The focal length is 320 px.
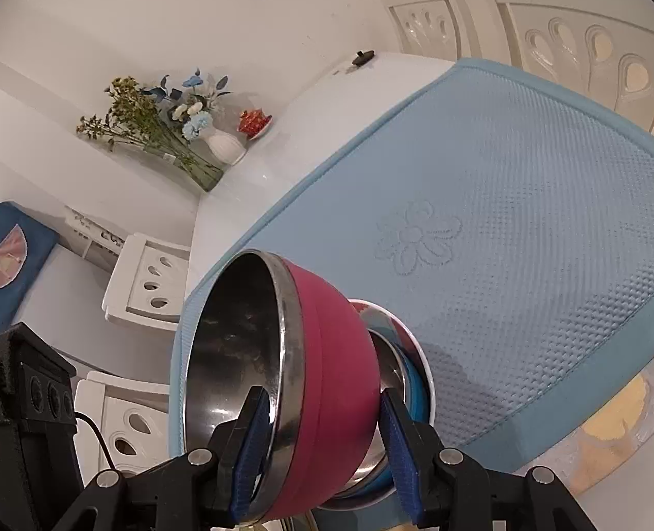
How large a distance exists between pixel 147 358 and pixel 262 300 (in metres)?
1.202

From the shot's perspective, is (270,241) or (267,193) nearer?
(270,241)

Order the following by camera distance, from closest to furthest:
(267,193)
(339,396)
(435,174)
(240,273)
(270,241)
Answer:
(339,396), (240,273), (435,174), (270,241), (267,193)

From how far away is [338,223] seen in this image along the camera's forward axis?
413 mm

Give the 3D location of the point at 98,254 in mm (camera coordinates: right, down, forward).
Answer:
(-973, -85, 1110)

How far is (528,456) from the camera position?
0.154m

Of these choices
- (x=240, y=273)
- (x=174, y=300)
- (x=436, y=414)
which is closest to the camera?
(x=240, y=273)

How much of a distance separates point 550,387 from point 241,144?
1.045 meters

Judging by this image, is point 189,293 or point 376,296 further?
point 189,293

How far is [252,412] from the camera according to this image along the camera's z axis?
0.087 meters

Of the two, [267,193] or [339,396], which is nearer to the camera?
[339,396]

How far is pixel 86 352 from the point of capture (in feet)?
2.834

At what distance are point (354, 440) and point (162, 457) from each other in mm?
553

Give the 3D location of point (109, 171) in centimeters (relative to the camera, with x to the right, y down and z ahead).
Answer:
(-66.7, -32.6, 79.5)

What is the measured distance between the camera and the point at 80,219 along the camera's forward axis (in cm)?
83.5

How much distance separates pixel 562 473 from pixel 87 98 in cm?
129.3

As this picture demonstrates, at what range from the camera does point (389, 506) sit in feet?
0.622

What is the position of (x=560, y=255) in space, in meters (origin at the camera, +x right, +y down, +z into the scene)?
(0.192, -0.016, 0.211)

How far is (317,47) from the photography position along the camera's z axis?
2.933 feet

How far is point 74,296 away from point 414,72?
132.1 cm

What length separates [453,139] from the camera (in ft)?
1.171

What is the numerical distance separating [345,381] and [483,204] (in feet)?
0.860

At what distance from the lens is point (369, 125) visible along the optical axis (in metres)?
0.494
